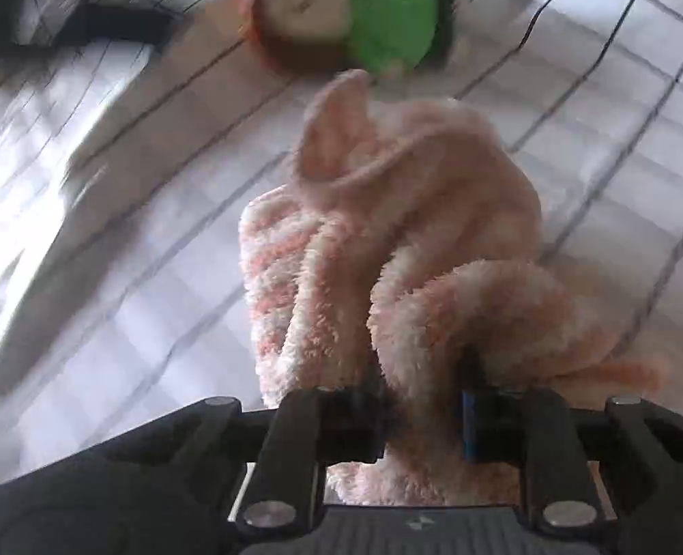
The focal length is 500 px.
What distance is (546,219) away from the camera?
0.710 ft

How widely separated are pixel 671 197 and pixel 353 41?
19.0 cm

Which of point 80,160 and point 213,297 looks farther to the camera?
point 80,160

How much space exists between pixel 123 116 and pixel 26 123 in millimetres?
159

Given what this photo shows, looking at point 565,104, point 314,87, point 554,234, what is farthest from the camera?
point 314,87

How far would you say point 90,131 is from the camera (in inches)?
10.83

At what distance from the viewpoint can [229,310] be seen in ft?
0.749

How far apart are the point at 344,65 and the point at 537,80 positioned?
11.4 centimetres

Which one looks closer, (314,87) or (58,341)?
(58,341)

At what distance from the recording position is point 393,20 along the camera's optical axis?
0.853 ft

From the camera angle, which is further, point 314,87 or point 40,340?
point 314,87

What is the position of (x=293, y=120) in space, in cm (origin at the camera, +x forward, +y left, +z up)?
(28.6, 2.9, 8.9)

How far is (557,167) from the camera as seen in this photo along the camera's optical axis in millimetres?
230

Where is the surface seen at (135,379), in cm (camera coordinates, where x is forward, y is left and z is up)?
(21.9, 9.5, -4.7)

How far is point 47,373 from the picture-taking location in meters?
0.232

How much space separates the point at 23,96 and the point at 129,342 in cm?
32.1

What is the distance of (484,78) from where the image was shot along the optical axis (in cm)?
27.2

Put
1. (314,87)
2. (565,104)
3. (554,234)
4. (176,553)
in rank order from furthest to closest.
(314,87)
(565,104)
(554,234)
(176,553)

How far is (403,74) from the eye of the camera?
0.934 feet

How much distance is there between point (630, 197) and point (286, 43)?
201 mm

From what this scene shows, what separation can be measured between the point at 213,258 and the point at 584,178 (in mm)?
182

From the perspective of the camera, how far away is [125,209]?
27.2 cm

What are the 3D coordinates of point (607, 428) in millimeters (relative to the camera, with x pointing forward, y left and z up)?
(77, -44, -27)
